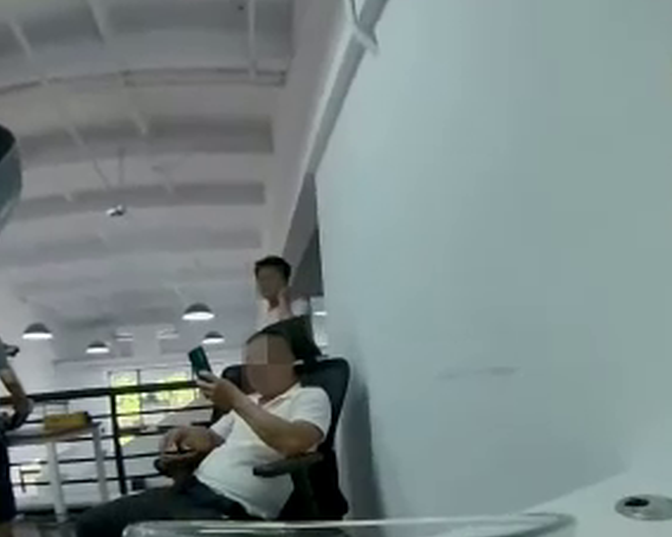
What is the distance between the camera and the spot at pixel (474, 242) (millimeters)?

686 millimeters.

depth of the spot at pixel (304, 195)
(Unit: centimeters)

231.3 centimeters.

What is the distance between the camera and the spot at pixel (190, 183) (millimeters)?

4555 millimeters.

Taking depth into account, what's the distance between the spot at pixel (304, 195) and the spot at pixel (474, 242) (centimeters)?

174.2 centimeters.

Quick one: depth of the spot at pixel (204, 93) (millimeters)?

3057 millimeters.

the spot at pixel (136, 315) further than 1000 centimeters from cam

No.

